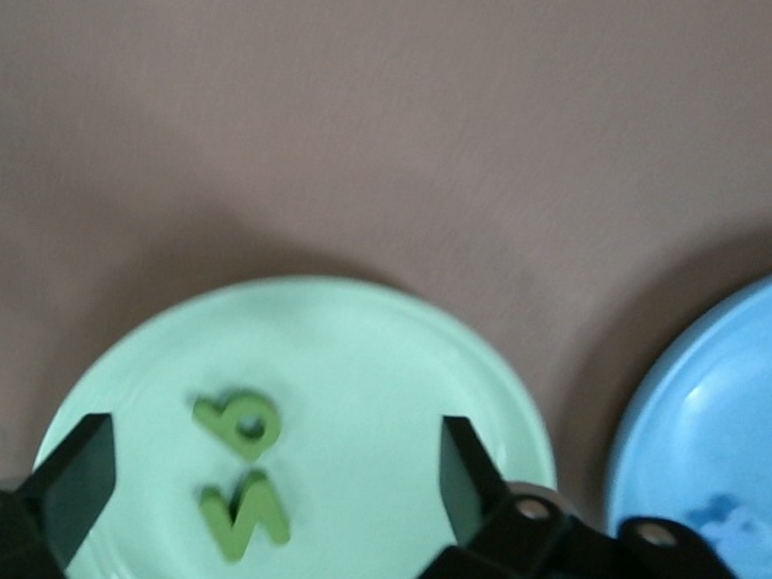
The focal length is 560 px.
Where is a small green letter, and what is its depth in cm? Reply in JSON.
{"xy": [260, 507], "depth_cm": 22.4}
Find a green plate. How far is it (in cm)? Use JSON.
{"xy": [357, 367], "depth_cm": 22.3}
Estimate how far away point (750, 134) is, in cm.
22.3
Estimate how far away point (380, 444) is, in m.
0.232
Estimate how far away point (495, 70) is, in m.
0.210
